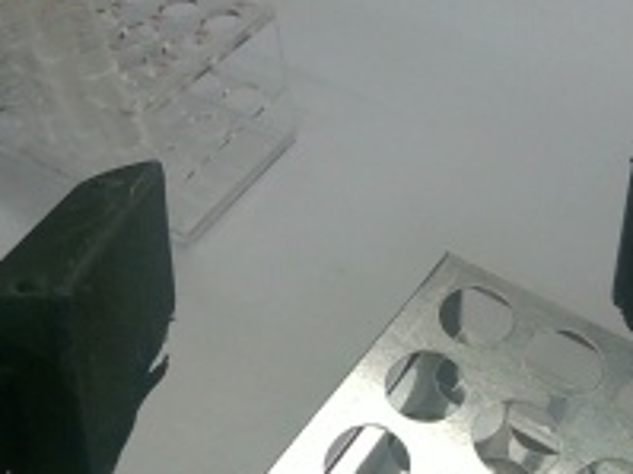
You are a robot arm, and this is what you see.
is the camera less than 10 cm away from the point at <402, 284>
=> no
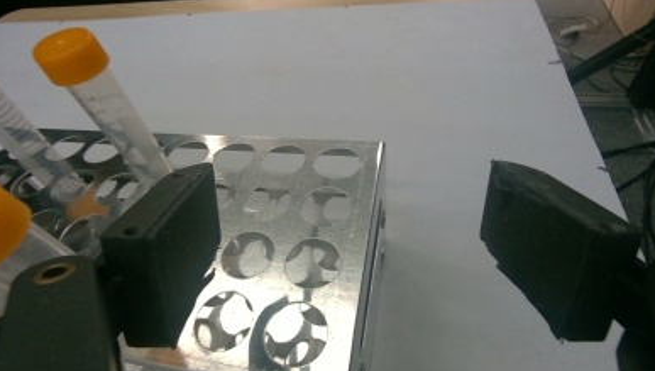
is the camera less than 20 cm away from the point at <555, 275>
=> yes
